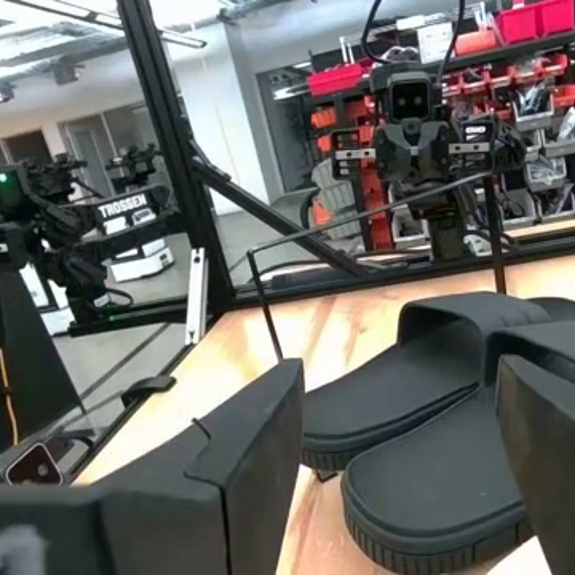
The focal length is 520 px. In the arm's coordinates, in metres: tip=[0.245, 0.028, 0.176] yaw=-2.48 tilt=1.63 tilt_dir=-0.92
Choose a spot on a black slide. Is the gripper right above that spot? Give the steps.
Black slide: pixel (363, 409)
Spot straight below the gripper: below the picture
Gap right in the picture ≈ -0.027 m
Gap up in the picture ≈ 0.182 m
Picture right, in the arm's axes = (cos(yaw), sin(yaw)) = (cos(-2.48), sin(-2.48)) = (-0.789, -0.614)
Picture up, in the arm's axes = (-sin(yaw), cos(yaw)) = (0.614, -0.789)
Move = gap right · picture right + gap up · picture up = -0.027 · (-0.789, -0.614) + 0.182 · (0.614, -0.789) = (0.133, -0.127) m
Target = tip + move = (0.245, 0.028) + (0.133, -0.127) = (0.378, -0.099) m
Length of the move = √(0.133² + (-0.127)²) = 0.184 m
Lined up (within 0.02 m)? 0.184 ≥ 0.02, so no
